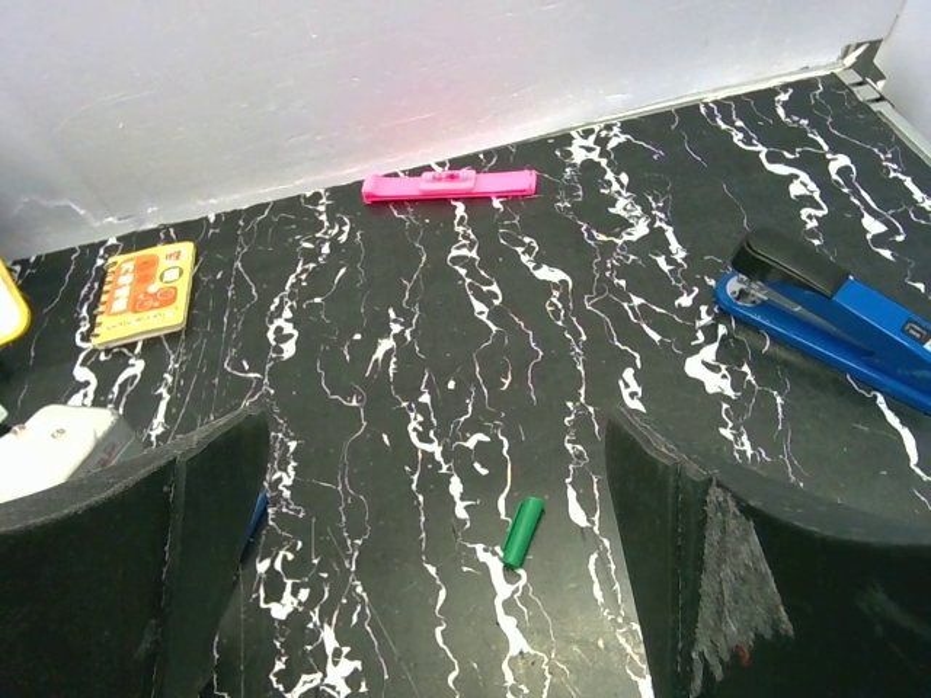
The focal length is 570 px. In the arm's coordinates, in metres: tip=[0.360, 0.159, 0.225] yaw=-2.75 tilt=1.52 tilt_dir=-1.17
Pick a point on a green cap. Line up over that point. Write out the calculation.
Green cap: pixel (528, 515)
Spot straight below the gripper: (520, 606)
Error right in the image ≈ 0.010 m
Error up in the image ≈ 0.047 m
Image right, in the arm's axes = (cos(yaw), sin(yaw)) = (cos(-2.75), sin(-2.75)) = (-0.924, -0.382)
Image up, in the arm's axes = (-sin(yaw), cos(yaw)) = (0.382, -0.924)
Move = error right × image right + error up × image up = 0.010 × (-0.924, -0.382) + 0.047 × (0.382, -0.924) = (0.009, -0.047) m
Target = tip + move = (0.360, 0.159) + (0.009, -0.047) = (0.369, 0.112) m
Length of the move = √(0.009² + (-0.047)²) = 0.048 m
Lined up before the move (within 0.02 m)? 0.048 ≥ 0.02, so no
